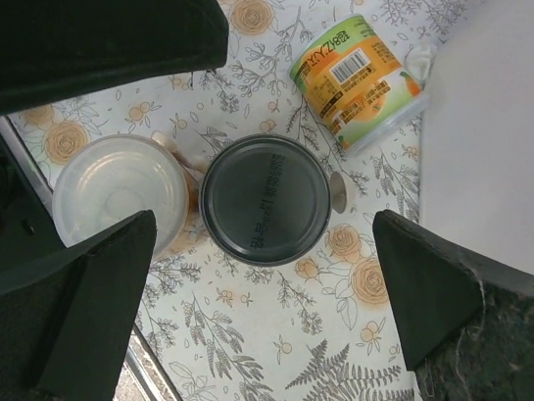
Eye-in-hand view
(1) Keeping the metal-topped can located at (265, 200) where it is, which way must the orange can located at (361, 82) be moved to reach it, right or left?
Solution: left
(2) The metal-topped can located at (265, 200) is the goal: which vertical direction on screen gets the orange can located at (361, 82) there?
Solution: down
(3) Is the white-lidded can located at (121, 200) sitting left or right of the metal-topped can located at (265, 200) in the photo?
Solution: left
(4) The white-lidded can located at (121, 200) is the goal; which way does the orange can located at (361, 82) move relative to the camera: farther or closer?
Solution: closer
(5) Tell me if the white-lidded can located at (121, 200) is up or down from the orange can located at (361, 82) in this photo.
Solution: down
